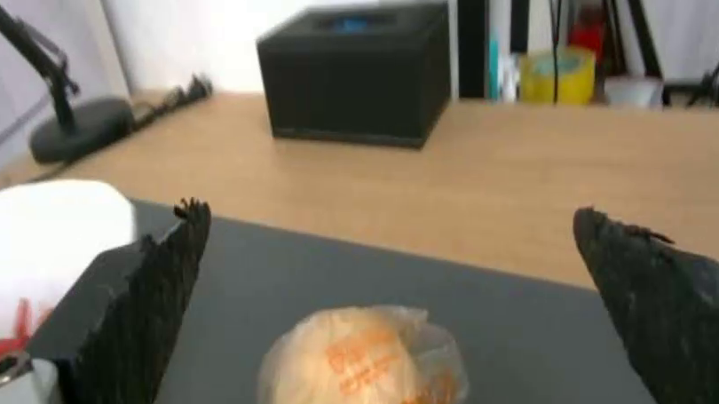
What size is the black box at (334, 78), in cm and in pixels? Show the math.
Physical size ≈ 23.3 cm
Endpoints: (264, 83), (450, 72)
Size in pixels = √((450 − 264)² + (83 − 72)²) = 186 px
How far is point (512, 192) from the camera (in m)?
0.399
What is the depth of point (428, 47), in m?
0.470
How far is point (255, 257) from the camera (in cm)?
38.4
